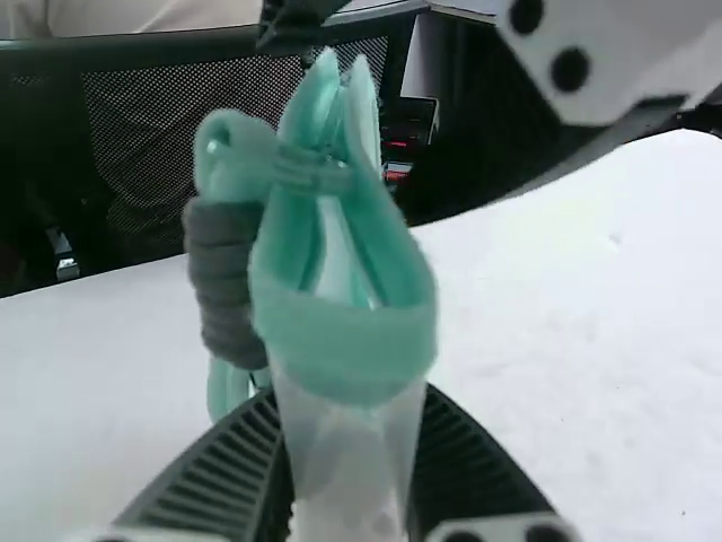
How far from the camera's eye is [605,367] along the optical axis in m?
0.287

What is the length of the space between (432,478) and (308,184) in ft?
0.189

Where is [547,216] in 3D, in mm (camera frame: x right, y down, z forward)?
(149, -35, 389)

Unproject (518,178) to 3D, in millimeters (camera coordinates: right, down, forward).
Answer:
(31, -15, 95)

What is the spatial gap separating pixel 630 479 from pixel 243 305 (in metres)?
0.218

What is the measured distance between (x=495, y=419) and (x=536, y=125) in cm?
20.9

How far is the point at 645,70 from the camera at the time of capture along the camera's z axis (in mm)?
72

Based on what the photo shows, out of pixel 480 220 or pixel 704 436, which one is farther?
pixel 480 220

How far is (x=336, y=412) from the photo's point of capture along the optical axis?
0.092m

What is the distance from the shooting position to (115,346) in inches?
11.98

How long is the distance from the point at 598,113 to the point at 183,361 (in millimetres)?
266

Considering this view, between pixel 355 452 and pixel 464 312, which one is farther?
pixel 464 312

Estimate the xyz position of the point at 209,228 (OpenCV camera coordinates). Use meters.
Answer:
(-0.029, -0.007, 0.108)

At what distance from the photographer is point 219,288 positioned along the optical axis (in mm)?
112

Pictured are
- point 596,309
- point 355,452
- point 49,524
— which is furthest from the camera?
point 596,309

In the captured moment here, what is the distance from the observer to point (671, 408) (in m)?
0.267

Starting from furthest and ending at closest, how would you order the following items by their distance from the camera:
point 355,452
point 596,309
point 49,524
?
point 596,309, point 49,524, point 355,452

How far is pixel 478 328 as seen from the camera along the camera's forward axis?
1.020ft

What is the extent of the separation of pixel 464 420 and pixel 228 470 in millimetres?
47

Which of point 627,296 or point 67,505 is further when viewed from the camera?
point 627,296

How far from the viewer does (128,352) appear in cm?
30.1

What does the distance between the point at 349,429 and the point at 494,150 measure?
0.058 metres

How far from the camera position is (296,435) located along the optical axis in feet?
0.320
